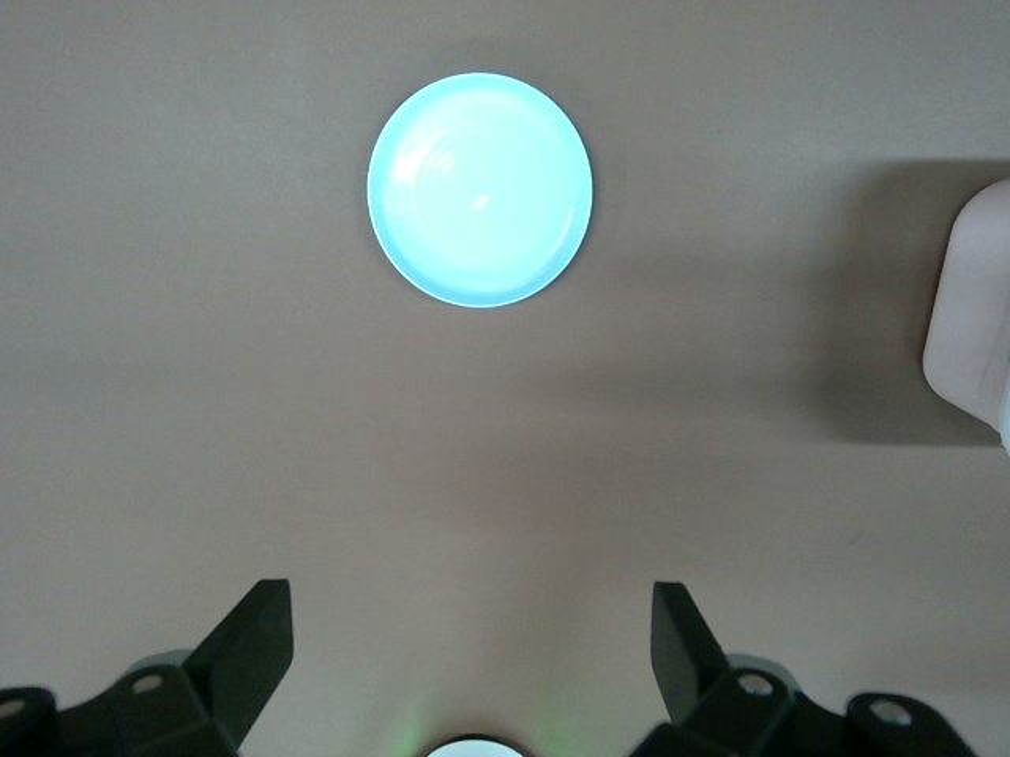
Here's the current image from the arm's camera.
will need to grip the light blue plate near (478,172), how wide is it
I need it in metres. No need to be exact. Return JSON. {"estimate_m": 0.18}
